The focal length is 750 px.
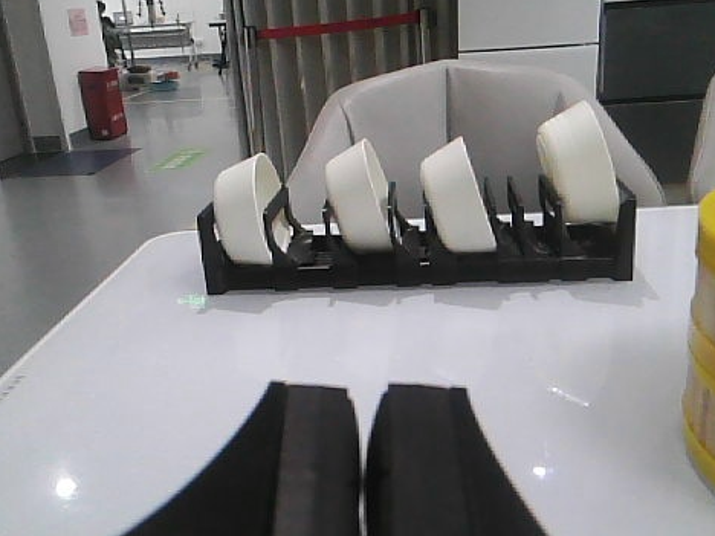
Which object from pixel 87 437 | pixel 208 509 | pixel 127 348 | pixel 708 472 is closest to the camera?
pixel 208 509

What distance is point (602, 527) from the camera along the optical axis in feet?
1.268

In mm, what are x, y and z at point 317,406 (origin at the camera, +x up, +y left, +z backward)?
(-20, 6, -105)

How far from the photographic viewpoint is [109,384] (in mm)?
575

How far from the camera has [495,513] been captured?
0.084 metres

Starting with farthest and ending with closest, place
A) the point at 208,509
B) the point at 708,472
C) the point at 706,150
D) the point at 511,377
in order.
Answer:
the point at 706,150 → the point at 511,377 → the point at 708,472 → the point at 208,509

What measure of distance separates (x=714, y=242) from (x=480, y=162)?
0.700 metres

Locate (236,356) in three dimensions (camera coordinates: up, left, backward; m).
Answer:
(-0.071, 0.098, -0.603)

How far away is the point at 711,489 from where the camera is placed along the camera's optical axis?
16.04 inches

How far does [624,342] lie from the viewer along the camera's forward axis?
58.1cm

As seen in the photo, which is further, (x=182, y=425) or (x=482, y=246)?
(x=482, y=246)

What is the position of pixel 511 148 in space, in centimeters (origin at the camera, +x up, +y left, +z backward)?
(16.9, -21.7, -105.9)

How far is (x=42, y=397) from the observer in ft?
1.840

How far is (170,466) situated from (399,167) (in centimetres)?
66.5

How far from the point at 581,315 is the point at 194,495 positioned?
58.7 centimetres

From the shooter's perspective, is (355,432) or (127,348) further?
(127,348)

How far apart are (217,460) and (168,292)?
675mm

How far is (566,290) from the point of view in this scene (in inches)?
26.88

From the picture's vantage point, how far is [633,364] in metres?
0.546

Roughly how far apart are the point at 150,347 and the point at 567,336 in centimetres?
34.4

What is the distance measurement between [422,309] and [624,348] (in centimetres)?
17.6

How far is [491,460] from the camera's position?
0.096 metres
